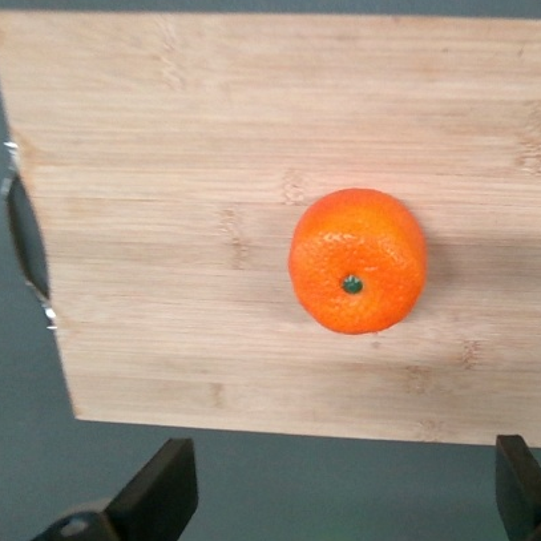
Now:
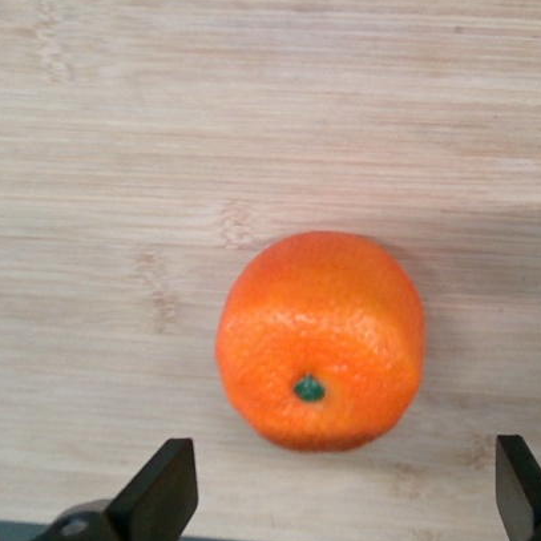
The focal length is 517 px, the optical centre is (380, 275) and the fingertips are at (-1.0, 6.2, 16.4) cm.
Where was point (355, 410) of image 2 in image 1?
[382, 297]
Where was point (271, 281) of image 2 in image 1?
[327, 214]
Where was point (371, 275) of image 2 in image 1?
[391, 211]
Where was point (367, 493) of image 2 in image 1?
[386, 391]
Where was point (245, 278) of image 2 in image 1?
[307, 215]
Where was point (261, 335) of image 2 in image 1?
[321, 248]
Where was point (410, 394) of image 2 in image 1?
[417, 289]
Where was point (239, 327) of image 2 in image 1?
[307, 244]
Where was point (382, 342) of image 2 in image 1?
[399, 251]
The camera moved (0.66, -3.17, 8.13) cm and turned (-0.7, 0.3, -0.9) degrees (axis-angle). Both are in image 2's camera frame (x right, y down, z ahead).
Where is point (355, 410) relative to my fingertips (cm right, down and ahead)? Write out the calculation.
In image 1: (382, 297)
Lens distortion: small
With the camera's turn undone = (382, 297) rotated by (0.7, -0.3, 0.9) degrees = (379, 291)
Parallax in y = 291 − 410 = -119 px
Pixels from centre = 291 − 275 = 16 px
Depth = (focal length × move down − pixels from centre × move ahead) / parallax = (517 × (-3.17) − 16 × 8.13) / (-119) = (-1638.89 − 130.08) / (-119) = -1768.97 / (-119) = 14.9 cm
Right of the camera = (x − centre x) × depth / focal length = (355 − 380) × 14.9 / 517 = -0.7 cm
Down from the camera = (y − centre y) × depth / focal length = (410 − 275) × 14.9 / 517 = 3.9 cm
Offset = (right, down, depth) − fingertips = (-0.7, 3.9, 14.9) − (-1.0, 6.2, 16.4) = (0.3, -2.3, -1.5) cm
Between the fingers? no
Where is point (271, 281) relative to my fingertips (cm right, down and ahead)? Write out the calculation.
In image 1: (327, 214)
Lens distortion: small
With the camera's turn undone = (327, 214) rotated by (0.7, -0.3, 0.9) degrees = (325, 207)
Parallax in y = 207 − 281 = -74 px
Pixels from centre = 207 − 275 = -68 px
Depth = (focal length × move down − pixels from centre × move ahead) / parallax = (517 × (-3.17) − (-68) × 8.13) / (-74) = (-1638.89 − (-552.84)) / (-74) = -1086.05 / (-74) = 14.7 cm
Right of the camera = (x − centre x) × depth / focal length = (271 − 380) × 14.7 / 517 = -3.1 cm
Down from the camera = (y − centre y) × depth / focal length = (281 − 275) × 14.7 / 517 = 0.2 cm
Offset = (right, down, depth) − fingertips = (-3.1, 0.2, 14.7) − (-1.0, 6.2, 16.4) = (-2.1, -6.0, -1.7) cm
Between the fingers? no
